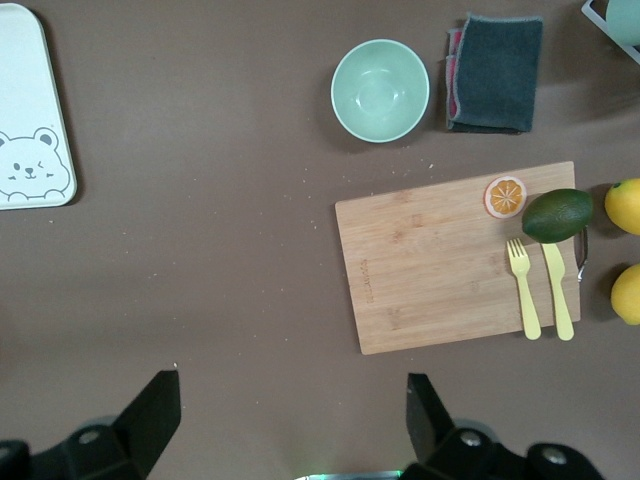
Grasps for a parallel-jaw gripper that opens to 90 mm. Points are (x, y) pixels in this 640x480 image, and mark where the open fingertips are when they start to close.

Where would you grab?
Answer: [[528, 192], [567, 242]]

